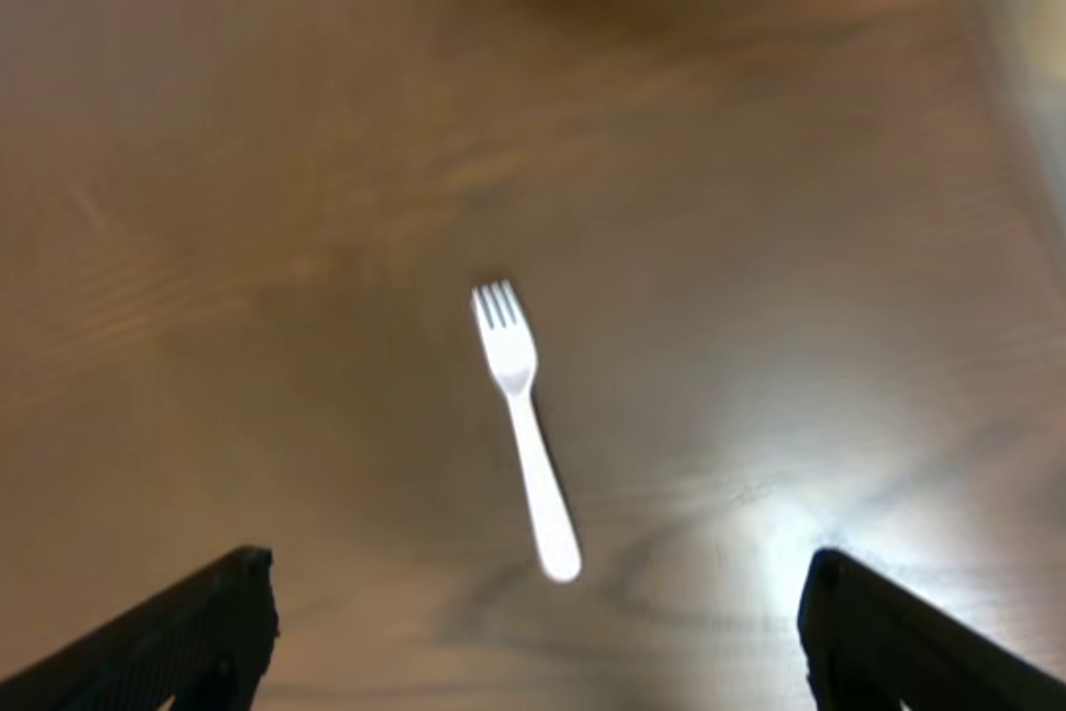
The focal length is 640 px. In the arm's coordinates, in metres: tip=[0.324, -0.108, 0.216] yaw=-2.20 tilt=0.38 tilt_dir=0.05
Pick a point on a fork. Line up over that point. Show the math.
Fork: at (494, 303)
Spot straight below the gripper: (638, 353)
Gap right in the image ≈ -0.072 m
Gap up in the image ≈ 0.022 m
Image right, in the arm's axes = (cos(yaw), sin(yaw)) = (cos(-2.20), sin(-2.20)) = (-0.589, -0.808)
Image up, in the arm's axes = (-sin(yaw), cos(yaw)) = (0.808, -0.589)
Move = gap right · image right + gap up · image up = -0.072 · (-0.589, -0.808) + 0.022 · (0.808, -0.589) = (0.060, 0.045) m
Goal = tip + move = (0.324, -0.108) + (0.060, 0.045) = (0.384, -0.063) m
Length of the move = √(0.060² + 0.045²) = 0.075 m
Lined up before the move (within 0.02 m)? 0.075 ≥ 0.02, so no
